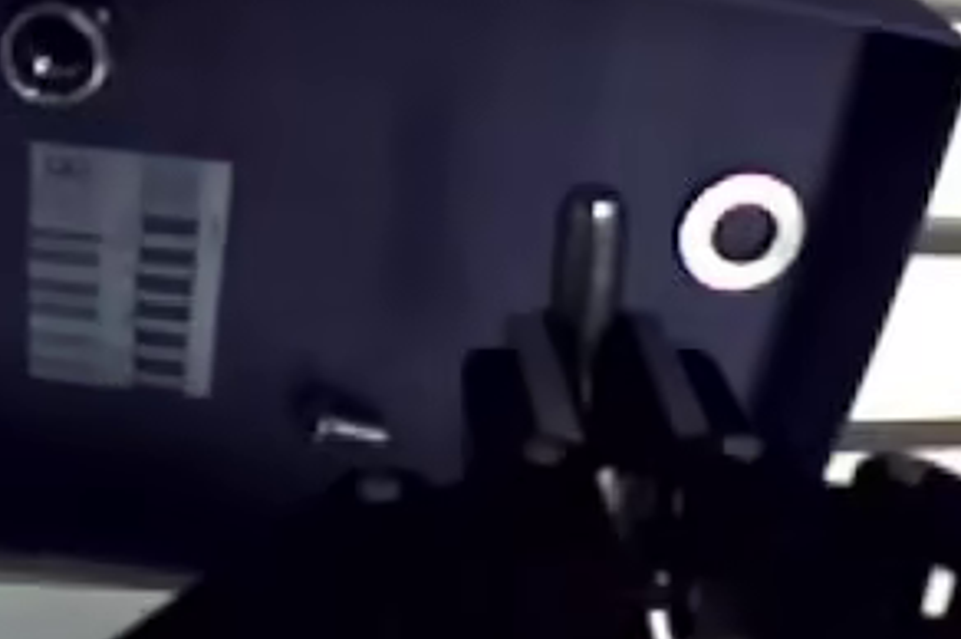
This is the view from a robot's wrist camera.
With the camera turning rightward, would whatever is at the centre of the current view leave the shot later or earlier than the washer at (748,189)?
Answer: earlier
In a selfie-style mirrored version of this photo, is the washer at (748,189) on the right side?
Answer: no
